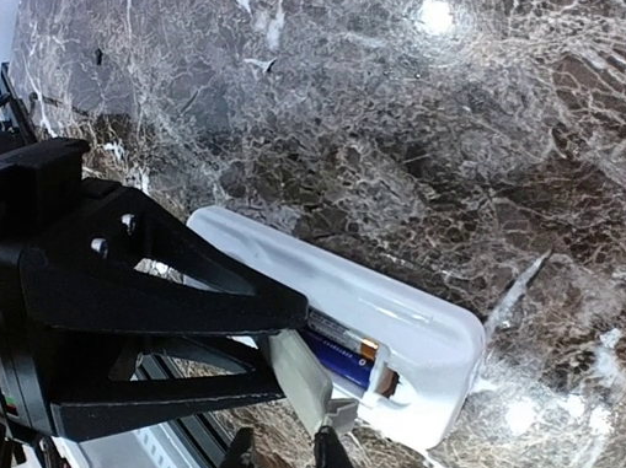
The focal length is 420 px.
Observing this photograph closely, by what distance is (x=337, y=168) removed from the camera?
144mm

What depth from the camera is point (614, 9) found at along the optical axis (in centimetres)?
8.0

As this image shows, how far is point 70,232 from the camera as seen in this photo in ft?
0.332

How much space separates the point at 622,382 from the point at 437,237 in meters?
0.073

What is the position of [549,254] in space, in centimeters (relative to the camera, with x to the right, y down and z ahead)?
(6.5, 0.6, 10.4)

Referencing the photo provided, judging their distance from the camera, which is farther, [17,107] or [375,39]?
[17,107]

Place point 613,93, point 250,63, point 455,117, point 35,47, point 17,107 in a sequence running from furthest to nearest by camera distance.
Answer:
point 17,107, point 35,47, point 250,63, point 455,117, point 613,93

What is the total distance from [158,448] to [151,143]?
22.4 centimetres

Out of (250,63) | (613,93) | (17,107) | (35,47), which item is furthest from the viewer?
(17,107)

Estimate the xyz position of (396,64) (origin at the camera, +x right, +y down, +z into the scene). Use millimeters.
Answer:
(27, -53, 123)

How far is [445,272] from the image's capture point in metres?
0.125

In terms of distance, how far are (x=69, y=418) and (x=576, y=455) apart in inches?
6.19

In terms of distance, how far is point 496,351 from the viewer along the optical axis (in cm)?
11.8

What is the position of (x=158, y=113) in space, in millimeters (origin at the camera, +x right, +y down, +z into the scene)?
(-82, -65, 209)

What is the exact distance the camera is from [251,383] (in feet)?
0.422

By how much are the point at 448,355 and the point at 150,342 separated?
11.0 centimetres

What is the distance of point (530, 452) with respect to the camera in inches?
4.42

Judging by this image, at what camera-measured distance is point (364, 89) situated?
132 millimetres

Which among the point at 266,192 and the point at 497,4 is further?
the point at 266,192

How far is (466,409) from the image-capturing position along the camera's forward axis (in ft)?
0.413

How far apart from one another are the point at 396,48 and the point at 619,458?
0.481ft

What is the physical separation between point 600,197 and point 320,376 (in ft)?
0.291

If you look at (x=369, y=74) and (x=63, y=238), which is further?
(x=369, y=74)
